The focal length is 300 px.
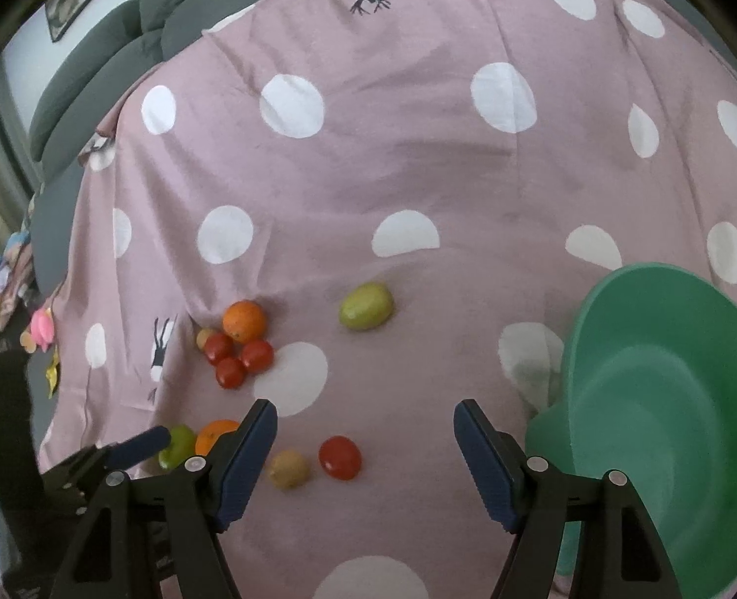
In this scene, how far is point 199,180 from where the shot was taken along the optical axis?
0.946 feet

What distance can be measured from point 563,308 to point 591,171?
0.180 m

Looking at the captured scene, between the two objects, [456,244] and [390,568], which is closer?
[390,568]

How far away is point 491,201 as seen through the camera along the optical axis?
274 mm

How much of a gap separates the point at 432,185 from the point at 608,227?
199 mm

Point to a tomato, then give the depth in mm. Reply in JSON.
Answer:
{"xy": [339, 457], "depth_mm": 161}

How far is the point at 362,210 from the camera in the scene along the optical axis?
0.991 feet

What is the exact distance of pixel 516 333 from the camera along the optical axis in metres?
0.180

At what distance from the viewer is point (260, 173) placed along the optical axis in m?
0.285

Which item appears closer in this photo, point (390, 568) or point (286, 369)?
point (390, 568)

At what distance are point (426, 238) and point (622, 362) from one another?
0.212 metres

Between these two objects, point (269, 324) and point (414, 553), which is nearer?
point (414, 553)

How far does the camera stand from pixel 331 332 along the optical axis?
256 mm

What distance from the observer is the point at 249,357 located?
23.5 cm

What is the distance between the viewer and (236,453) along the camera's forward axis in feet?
0.240

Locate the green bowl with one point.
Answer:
[663,429]

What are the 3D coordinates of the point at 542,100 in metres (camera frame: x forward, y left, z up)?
(0.203, -0.161, 0.190)

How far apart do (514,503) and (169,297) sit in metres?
0.366

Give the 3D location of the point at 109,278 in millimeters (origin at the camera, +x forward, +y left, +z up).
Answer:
(305, 356, 37)
